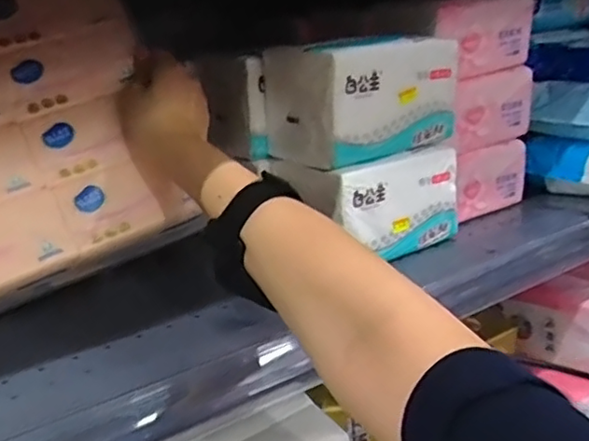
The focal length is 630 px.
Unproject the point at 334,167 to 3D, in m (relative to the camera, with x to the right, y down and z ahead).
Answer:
(0.032, -0.044, 0.530)

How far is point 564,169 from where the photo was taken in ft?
2.52

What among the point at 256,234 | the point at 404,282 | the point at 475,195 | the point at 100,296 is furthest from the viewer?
the point at 475,195

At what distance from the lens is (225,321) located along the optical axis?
0.49m

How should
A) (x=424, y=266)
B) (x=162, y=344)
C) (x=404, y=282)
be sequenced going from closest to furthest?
(x=404, y=282)
(x=162, y=344)
(x=424, y=266)

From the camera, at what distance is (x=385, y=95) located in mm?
541

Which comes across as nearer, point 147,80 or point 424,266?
point 147,80

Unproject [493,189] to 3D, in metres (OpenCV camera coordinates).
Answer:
(0.217, -0.033, 0.723)

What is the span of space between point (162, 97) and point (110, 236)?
0.12m

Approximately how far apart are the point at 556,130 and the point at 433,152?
0.25 m

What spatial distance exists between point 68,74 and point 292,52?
0.19 m

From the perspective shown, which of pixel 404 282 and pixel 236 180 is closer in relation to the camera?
pixel 404 282

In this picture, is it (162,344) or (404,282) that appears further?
(162,344)

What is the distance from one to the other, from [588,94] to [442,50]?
270 mm

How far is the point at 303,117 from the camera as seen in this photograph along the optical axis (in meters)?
0.54

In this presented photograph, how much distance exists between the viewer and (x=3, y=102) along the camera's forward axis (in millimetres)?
485

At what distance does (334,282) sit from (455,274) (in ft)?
0.97

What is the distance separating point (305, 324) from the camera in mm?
360

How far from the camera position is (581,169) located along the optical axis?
29.82 inches

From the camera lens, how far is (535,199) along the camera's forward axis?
2.534ft

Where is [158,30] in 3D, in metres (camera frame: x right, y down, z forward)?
(-0.174, -0.242, 0.795)

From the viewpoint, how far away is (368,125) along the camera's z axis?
53.9 centimetres

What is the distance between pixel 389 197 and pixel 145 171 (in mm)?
213
